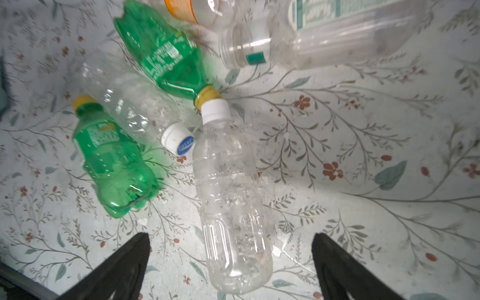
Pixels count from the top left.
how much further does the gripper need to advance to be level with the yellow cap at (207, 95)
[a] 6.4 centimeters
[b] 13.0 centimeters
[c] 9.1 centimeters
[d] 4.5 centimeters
b

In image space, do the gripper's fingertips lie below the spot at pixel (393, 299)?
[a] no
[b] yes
a

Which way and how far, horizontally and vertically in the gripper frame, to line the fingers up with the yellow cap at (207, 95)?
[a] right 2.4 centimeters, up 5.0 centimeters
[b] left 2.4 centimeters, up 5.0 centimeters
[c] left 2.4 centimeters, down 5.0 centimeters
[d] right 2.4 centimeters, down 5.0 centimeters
b

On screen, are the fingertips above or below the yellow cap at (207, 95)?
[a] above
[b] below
b

